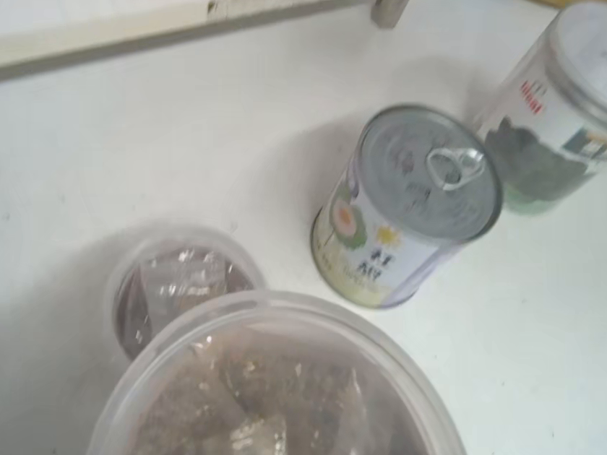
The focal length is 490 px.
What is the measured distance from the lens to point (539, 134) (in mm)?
300

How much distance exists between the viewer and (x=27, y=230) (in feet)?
0.82

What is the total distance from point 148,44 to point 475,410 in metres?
0.30

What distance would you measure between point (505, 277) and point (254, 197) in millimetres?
168

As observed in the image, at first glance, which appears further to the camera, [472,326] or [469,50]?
[469,50]

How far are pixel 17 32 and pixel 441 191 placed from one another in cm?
22.2

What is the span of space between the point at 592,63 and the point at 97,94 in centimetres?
29.0

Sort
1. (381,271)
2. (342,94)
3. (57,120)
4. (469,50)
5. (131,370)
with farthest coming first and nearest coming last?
(469,50) → (342,94) → (57,120) → (381,271) → (131,370)

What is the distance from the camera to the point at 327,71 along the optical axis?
0.37m

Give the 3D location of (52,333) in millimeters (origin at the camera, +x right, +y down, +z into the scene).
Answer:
(-126, 50, 233)

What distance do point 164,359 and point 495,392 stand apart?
0.766 feet

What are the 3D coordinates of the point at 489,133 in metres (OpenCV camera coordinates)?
(0.121, -0.059, 0.334)

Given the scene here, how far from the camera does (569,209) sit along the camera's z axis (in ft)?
1.22

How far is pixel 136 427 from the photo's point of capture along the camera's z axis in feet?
0.34

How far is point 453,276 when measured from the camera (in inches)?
12.49

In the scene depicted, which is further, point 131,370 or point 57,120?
point 57,120

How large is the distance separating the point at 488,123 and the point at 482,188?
111mm

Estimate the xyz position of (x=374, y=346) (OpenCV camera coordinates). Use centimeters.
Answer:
(1.7, 2.7, 12.2)

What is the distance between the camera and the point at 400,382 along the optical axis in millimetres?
118

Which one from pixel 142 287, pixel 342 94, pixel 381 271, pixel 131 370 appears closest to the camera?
pixel 131 370

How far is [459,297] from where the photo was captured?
1.021ft

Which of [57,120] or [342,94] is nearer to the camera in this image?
[57,120]

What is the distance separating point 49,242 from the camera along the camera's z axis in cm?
25.2
